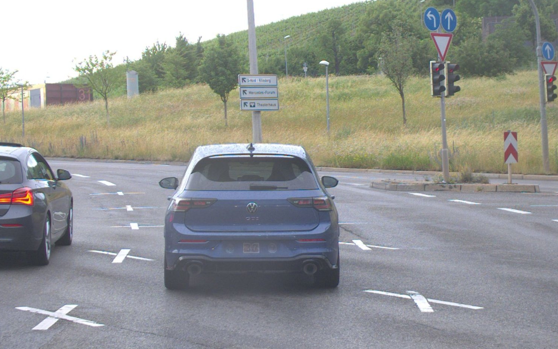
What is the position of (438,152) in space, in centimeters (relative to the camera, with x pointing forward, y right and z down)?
(4482, 560, -76)

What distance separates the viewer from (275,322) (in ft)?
35.7

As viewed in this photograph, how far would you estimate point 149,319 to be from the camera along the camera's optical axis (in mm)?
11139

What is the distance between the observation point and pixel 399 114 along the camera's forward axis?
6947 centimetres

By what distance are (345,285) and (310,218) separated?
2.56ft

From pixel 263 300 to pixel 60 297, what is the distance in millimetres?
2101

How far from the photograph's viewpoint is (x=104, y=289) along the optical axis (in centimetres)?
1320

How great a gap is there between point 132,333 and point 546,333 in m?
3.33

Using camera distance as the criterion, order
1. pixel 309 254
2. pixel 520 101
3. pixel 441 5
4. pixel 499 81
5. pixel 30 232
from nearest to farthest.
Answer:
pixel 309 254 → pixel 30 232 → pixel 441 5 → pixel 520 101 → pixel 499 81

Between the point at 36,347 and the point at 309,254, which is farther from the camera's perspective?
the point at 309,254

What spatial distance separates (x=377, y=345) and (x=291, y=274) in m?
2.21

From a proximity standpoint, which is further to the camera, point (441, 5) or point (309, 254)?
point (441, 5)

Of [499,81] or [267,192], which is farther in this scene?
[499,81]

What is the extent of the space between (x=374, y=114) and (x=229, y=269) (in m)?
59.9

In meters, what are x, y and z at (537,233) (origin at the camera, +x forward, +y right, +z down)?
(18.71, 3.77, 0.85)

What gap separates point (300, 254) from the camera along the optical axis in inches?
464

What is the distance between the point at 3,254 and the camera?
14026 mm

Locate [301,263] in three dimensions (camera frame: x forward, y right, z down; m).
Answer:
(11.75, 0.21, 0.81)

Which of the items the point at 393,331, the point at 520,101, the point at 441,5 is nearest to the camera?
the point at 393,331

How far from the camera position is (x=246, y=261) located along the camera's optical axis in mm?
11733

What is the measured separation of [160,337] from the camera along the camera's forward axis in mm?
10112

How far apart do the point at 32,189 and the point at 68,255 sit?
8.29ft

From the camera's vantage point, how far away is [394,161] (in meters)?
44.9
